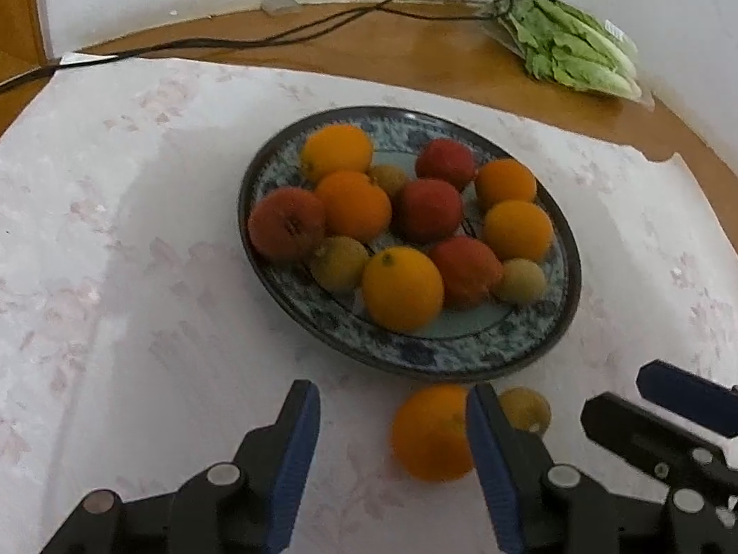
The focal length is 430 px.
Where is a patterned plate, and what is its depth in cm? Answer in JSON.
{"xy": [490, 340], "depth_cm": 18.7}
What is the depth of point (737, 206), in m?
0.415
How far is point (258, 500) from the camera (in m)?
0.073
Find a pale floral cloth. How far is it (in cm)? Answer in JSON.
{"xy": [85, 330], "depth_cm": 14.6}
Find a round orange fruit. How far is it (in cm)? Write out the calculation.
Position in the image: (401, 286)
Edge pixels: (364, 299), (441, 279)
Apparent span = sqrt((441 - 364)**2 + (299 - 279)**2) = 80 px
True span ~ 3.1 cm
Depth = focal length * true span / apparent span = 430 * 3.1 / 80 = 16.7 cm
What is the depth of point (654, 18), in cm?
48.7
